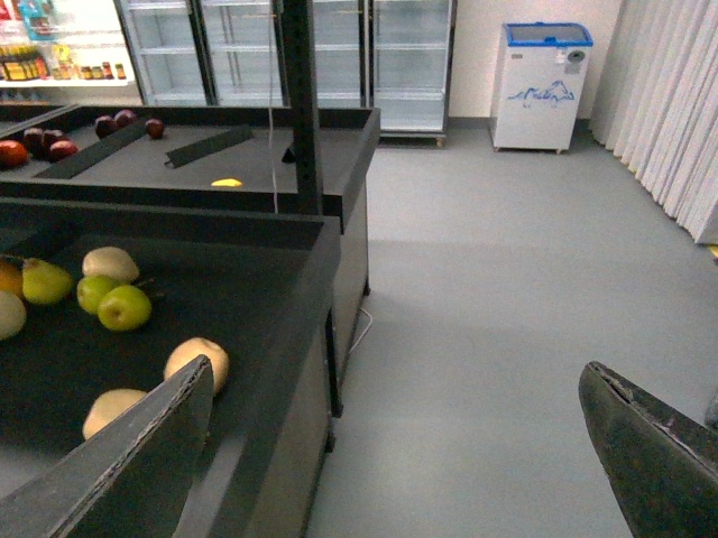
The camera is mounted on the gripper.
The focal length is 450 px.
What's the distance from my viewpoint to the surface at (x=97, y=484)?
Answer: 6.3 centimeters
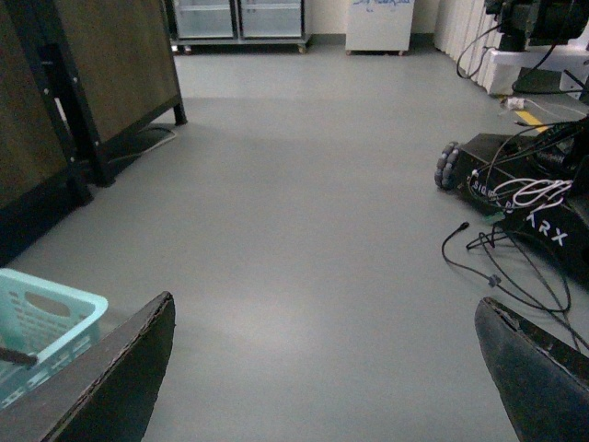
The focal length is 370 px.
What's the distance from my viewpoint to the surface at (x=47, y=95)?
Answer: 100.6 centimeters
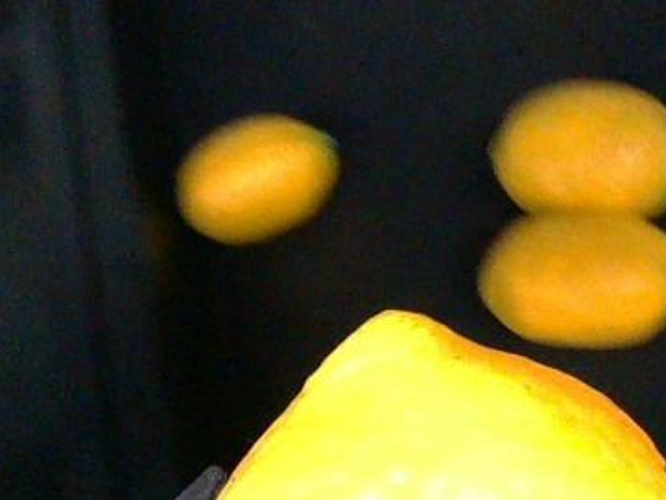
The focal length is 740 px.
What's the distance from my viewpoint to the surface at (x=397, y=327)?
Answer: 9.1 centimeters
